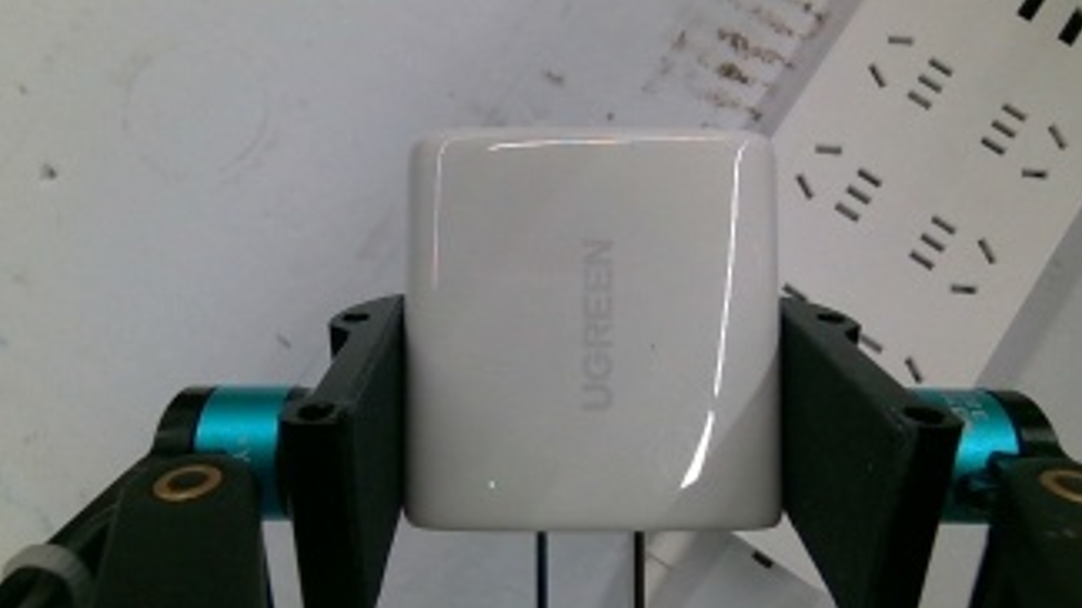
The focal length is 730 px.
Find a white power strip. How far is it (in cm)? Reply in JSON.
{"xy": [956, 121], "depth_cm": 21.3}
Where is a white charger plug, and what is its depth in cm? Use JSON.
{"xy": [596, 315], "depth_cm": 8.1}
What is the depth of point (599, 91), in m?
0.25
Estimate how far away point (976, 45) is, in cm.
21.6
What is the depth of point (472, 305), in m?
0.08
